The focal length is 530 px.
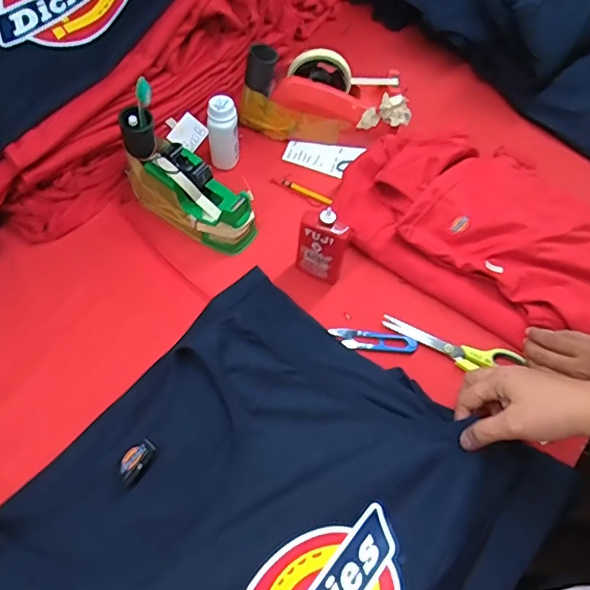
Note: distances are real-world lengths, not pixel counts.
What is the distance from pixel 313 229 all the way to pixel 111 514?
1.154 feet

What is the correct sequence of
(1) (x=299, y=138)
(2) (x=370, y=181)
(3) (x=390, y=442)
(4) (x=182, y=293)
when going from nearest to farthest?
(3) (x=390, y=442), (4) (x=182, y=293), (2) (x=370, y=181), (1) (x=299, y=138)

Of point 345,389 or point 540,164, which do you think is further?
point 540,164

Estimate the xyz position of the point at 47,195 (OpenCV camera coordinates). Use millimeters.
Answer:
(-306, -123, 659)

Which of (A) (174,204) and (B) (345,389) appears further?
(A) (174,204)

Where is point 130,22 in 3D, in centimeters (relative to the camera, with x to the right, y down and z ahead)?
(-21.0, -34.9, 68.4)

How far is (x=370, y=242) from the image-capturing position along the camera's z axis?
2.233 ft

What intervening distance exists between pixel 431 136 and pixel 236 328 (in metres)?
0.450

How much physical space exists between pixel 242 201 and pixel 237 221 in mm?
25

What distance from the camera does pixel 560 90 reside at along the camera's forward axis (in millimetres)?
824

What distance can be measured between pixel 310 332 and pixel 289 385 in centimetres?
7.6

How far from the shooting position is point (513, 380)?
0.512 meters

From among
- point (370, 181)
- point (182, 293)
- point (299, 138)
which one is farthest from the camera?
point (299, 138)

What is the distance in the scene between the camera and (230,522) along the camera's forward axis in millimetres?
505

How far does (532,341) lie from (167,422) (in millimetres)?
410

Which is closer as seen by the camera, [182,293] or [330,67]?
[182,293]

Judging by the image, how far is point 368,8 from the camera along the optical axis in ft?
3.306

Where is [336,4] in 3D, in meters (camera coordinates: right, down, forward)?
(0.073, -0.506, 0.929)

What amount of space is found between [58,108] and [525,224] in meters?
0.589

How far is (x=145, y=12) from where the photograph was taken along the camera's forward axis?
689 millimetres

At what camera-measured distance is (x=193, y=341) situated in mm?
576

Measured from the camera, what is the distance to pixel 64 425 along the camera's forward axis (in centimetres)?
55.5

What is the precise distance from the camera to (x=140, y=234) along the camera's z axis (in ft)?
2.249
